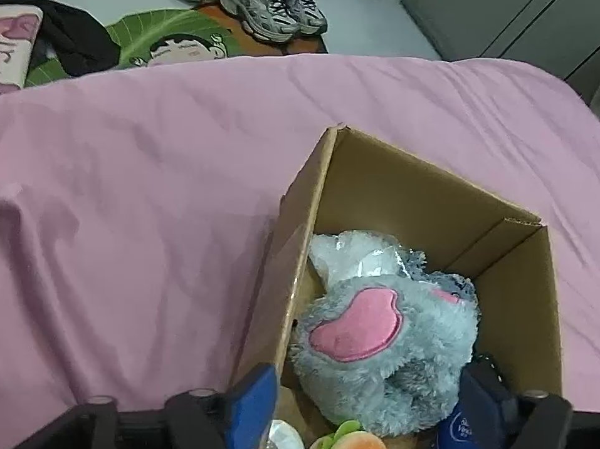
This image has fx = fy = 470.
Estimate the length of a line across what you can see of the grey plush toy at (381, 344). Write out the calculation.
Real size ≈ 7.6 cm
Edge pixels: (361, 423), (400, 276)
Size in pixels = sqrt((400 - 361)^2 + (423 - 276)^2) = 152 px
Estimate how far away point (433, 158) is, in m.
0.399
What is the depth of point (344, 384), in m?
0.205
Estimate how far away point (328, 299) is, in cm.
23.2
